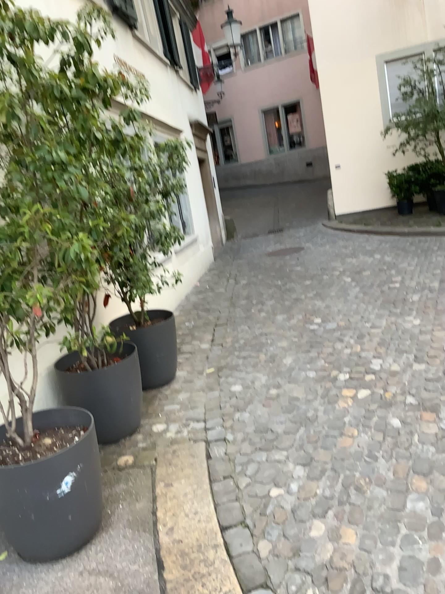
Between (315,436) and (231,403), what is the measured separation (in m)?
0.76

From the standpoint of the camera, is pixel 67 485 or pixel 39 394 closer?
pixel 67 485

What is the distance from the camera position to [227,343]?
15.4 ft

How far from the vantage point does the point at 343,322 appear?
183 inches

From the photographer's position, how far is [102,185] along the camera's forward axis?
232 centimetres

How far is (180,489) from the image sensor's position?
8.55ft

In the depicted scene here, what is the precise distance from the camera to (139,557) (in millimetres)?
2184

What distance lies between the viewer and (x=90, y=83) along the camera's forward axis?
2258 millimetres

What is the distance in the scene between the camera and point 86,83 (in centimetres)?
226

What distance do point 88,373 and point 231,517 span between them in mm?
1269

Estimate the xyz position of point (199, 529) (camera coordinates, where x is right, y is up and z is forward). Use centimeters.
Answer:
(-11, -108, 230)

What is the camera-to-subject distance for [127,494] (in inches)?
104

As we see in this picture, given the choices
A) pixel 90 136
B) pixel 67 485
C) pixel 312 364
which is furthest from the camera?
pixel 312 364

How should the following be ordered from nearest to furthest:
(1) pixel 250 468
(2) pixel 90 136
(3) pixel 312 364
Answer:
(2) pixel 90 136 < (1) pixel 250 468 < (3) pixel 312 364

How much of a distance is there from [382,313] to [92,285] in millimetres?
3088

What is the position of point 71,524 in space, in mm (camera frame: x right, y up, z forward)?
(-677, -1023, 2215)

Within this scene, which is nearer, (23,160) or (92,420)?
(23,160)

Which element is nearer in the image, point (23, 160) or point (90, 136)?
point (23, 160)

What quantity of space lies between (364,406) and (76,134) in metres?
2.28

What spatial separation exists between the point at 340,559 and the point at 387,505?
376 millimetres

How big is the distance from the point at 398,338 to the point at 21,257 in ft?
9.84

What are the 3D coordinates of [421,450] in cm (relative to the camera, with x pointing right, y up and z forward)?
(104, -81, 260)

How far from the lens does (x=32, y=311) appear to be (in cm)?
235
